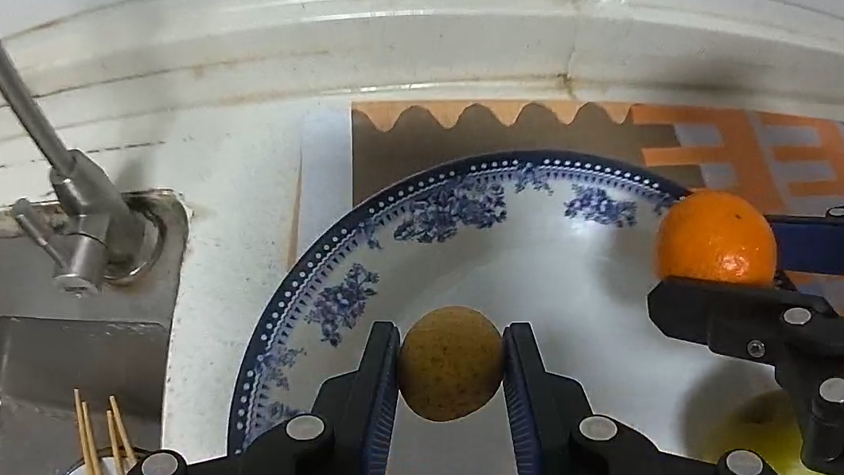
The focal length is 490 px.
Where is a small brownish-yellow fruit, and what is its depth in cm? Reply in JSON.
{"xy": [450, 363], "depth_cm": 10.3}
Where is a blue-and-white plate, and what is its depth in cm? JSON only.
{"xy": [329, 278], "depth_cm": 16.2}
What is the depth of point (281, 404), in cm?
13.7
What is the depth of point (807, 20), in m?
0.229
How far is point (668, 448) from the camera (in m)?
0.141
